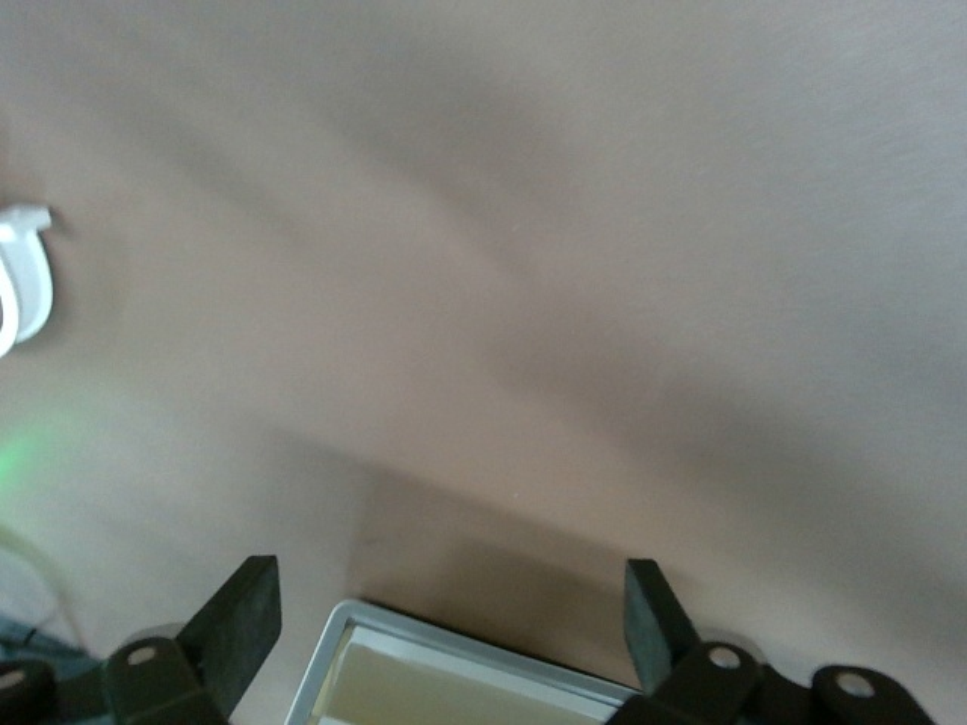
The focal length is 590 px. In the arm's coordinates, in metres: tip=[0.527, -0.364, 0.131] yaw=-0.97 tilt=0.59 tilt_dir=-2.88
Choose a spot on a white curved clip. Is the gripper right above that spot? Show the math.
White curved clip: pixel (24, 268)
Spot straight below the gripper: (528, 330)
Gap right in the image ~ -0.260 m
Gap up in the image ~ 0.015 m
Image right, in the arm's axes = (cos(yaw), sin(yaw)) = (cos(-0.97), sin(-0.97)) = (0.565, -0.825)
Image up, in the arm's axes = (-sin(yaw), cos(yaw)) = (0.825, 0.565)
Move = gap right * image right + gap up * image up = -0.260 * (0.565, -0.825) + 0.015 * (0.825, 0.565) = (-0.135, 0.223) m
Goal = tip + move = (0.527, -0.364) + (-0.135, 0.223) = (0.392, -0.141) m
Length of the move = sqrt((-0.135)**2 + 0.223**2) = 0.261 m
Lined up (within 0.02 m)? 0.261 >= 0.02, so no
